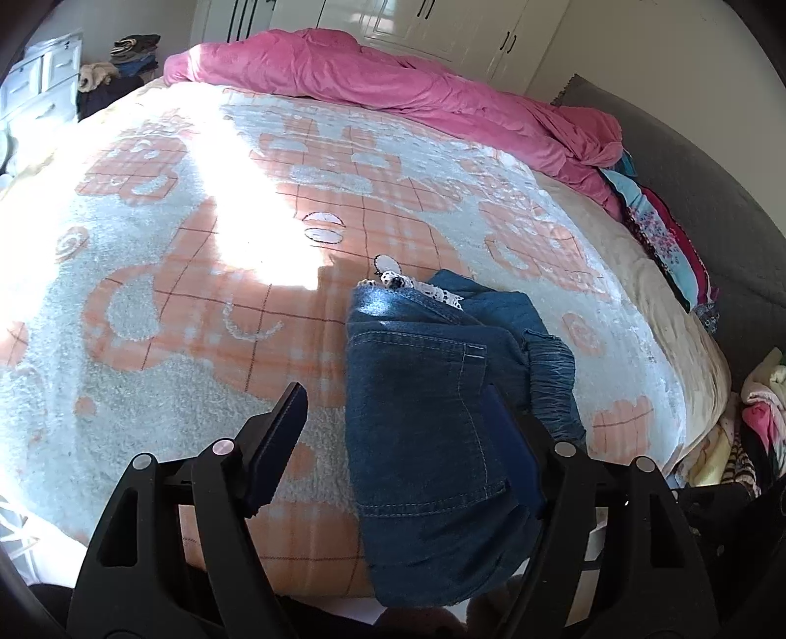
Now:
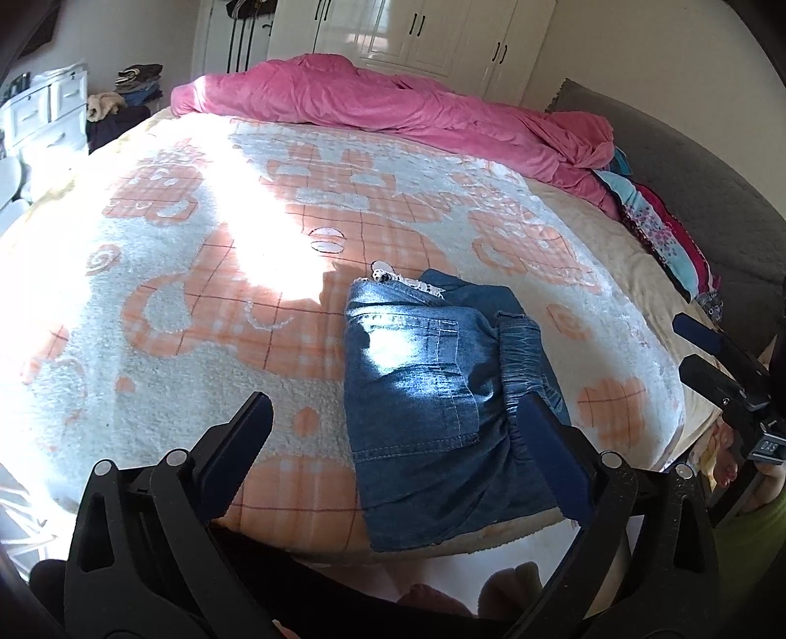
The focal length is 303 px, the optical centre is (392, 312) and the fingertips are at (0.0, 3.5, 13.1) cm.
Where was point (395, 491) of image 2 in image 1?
[411, 554]
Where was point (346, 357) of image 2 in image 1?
[347, 380]
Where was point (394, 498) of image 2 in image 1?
[410, 561]
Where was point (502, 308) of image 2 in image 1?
[527, 325]
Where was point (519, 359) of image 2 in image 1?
[551, 391]
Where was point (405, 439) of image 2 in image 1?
[424, 495]
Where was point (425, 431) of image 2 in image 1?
[447, 485]
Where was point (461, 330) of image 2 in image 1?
[489, 356]
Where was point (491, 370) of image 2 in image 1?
[520, 404]
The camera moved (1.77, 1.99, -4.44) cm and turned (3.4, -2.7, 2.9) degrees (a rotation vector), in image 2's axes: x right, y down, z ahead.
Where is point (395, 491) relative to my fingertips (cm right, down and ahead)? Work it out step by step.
Same point in image 1: (411, 554)
Lens distortion: too large to triangulate
Estimated depth ~ 14.5 cm
Right of the camera ~ 0.2 cm
Down from the camera ~ 9.8 cm
Offset = (right, down, depth) - fingertips = (0.2, 9.8, 14.5) - (0.0, 3.5, 13.1) = (0.2, 6.3, 1.4) cm
Between the fingers? no
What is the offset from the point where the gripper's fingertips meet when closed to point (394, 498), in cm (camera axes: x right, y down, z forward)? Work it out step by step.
Same point in image 1: (410, 561)
Lens distortion: too large to triangulate
Estimated depth ~ 14.3 cm
Right of the camera ~ 0.1 cm
Down from the camera ~ 10.1 cm
Offset = (right, down, depth) - fingertips = (0.1, 10.1, 14.3) - (0.0, 3.5, 13.1) = (0.1, 6.6, 1.2) cm
Between the fingers? no
